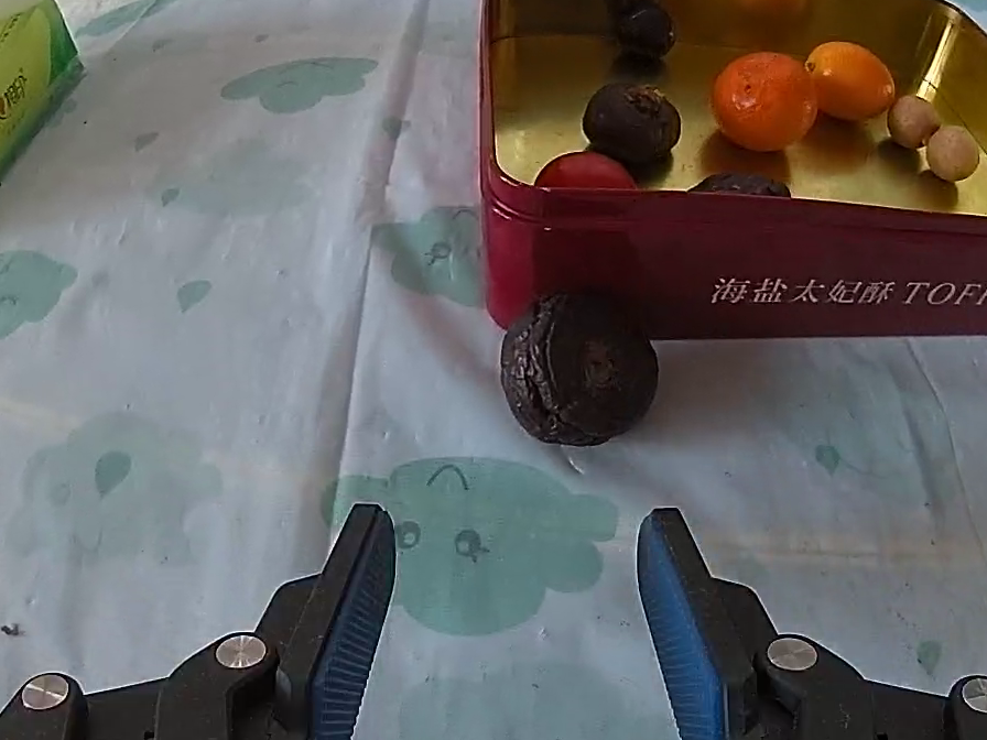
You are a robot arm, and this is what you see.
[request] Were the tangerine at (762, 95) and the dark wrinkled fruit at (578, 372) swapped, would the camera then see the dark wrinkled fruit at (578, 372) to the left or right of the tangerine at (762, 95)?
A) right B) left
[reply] A
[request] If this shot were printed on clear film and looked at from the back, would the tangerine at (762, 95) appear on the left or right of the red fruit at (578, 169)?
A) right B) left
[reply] B
